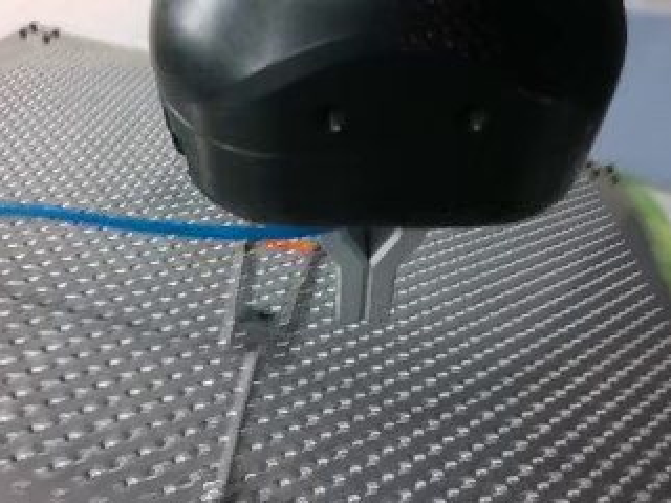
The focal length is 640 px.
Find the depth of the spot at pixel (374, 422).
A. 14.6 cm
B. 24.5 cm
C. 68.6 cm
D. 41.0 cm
D.
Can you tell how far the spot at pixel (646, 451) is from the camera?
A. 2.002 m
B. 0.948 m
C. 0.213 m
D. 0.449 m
D.
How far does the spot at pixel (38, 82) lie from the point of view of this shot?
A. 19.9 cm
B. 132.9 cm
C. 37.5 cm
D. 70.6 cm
D.
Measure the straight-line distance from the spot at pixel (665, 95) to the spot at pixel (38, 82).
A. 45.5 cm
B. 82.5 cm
B.
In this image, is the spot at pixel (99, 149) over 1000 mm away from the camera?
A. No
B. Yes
A.
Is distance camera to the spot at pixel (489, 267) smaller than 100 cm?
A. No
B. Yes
B.
